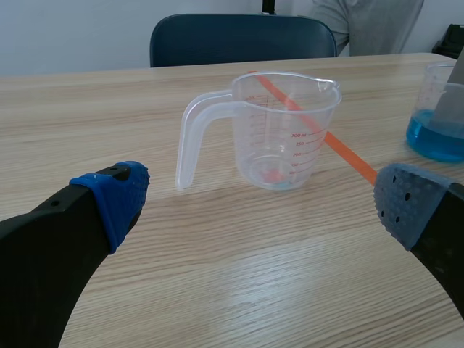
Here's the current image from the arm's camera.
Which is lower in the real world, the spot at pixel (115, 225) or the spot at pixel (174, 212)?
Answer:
The spot at pixel (174, 212).
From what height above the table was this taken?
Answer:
About 17.4 centimetres.
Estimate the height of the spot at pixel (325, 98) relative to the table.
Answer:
About 8.0 centimetres.
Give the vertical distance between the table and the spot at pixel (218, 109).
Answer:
About 7.6 centimetres.
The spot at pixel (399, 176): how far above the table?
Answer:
About 12.0 centimetres.
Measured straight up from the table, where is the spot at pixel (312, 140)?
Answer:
About 5.7 centimetres.
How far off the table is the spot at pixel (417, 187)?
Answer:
About 12.1 centimetres.
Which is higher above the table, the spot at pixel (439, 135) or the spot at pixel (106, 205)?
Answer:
The spot at pixel (106, 205).
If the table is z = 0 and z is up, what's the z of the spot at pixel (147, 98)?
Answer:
About 0.0 centimetres.
